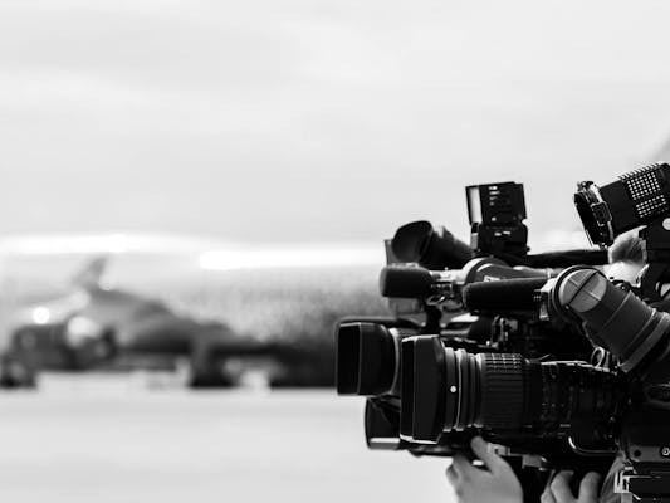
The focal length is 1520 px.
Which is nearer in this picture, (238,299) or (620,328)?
(620,328)

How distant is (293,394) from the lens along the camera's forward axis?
124ft

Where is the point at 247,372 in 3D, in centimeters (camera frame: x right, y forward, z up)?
(-242, 4191, -334)

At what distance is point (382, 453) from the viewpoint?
630 inches

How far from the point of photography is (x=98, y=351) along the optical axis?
36.2 meters

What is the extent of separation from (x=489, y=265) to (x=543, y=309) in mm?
745

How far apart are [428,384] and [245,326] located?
1306 inches

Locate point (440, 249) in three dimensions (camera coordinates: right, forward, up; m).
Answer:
(0.28, 3.97, 0.00)

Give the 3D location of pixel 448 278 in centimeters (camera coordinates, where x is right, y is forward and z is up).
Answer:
(27, 366, -7)

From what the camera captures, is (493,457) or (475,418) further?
(493,457)

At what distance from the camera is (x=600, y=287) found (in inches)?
98.9

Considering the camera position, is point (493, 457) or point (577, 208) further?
point (493, 457)

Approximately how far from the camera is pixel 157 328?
120 ft

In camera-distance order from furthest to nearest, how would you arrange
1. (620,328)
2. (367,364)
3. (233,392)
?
(233,392) > (367,364) > (620,328)

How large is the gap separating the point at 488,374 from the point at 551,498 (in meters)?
0.72

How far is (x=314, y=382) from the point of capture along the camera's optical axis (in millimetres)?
37428

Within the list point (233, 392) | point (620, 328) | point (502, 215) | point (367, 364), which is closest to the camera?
point (620, 328)

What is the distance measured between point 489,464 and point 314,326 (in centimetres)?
3136

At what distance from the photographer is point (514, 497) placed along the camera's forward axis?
11.1 feet

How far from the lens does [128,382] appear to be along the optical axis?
53.3m

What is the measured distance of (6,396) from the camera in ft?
117

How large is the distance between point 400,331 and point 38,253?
1477 inches

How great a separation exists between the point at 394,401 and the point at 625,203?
38.9 inches
